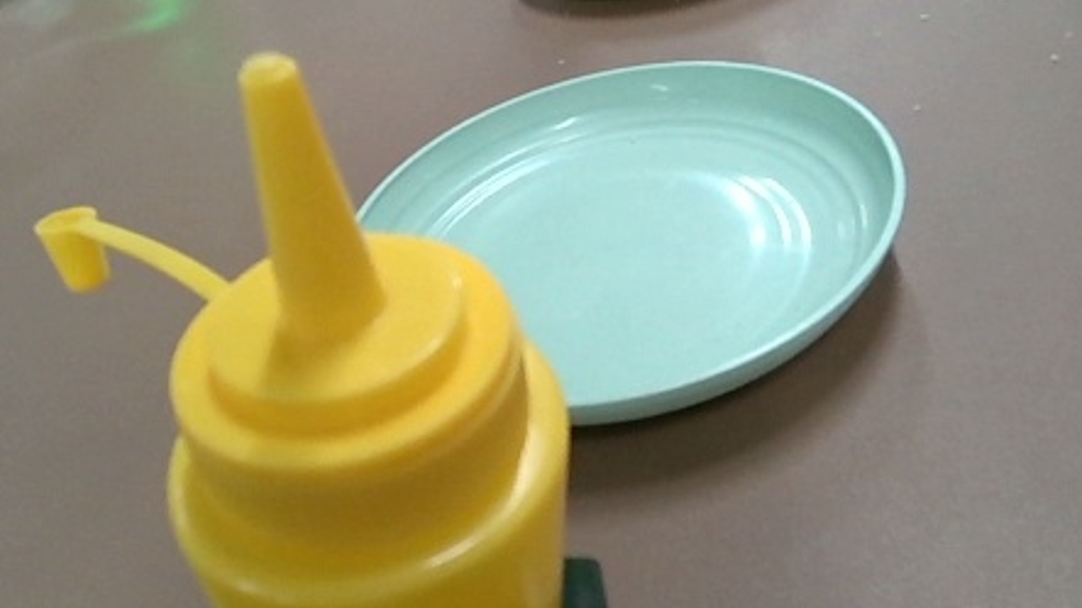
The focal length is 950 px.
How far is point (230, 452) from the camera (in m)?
0.085
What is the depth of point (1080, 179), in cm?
31.7
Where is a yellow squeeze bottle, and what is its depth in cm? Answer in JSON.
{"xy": [367, 477], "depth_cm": 8.4}
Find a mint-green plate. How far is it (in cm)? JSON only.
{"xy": [682, 220], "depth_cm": 34.9}
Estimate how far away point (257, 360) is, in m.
0.088
